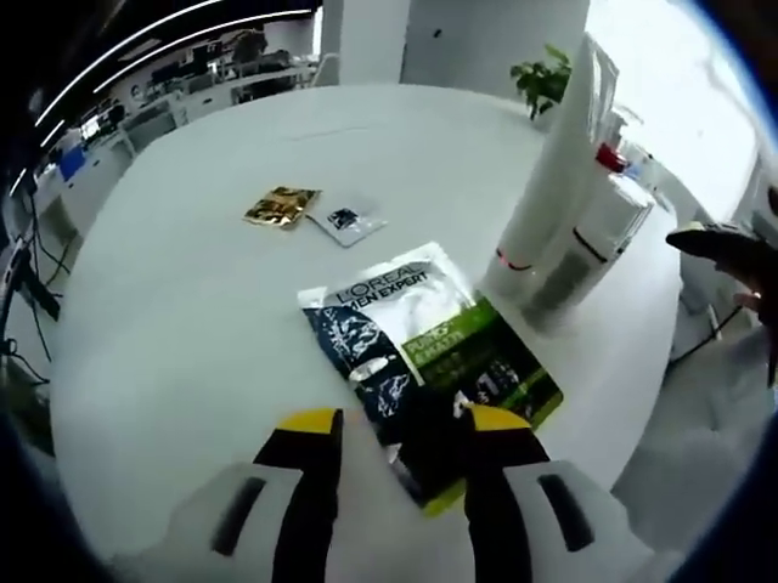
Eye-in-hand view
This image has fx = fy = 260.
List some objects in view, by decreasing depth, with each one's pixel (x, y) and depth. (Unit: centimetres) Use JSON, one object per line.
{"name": "gold foil packet", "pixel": [282, 207], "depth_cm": 23.2}
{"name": "L'Oreal sachet packet", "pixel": [410, 335], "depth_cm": 16.2}
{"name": "white cylindrical bottle", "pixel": [557, 191], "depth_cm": 11.4}
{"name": "white cylindrical bottle", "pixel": [597, 232], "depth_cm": 10.6}

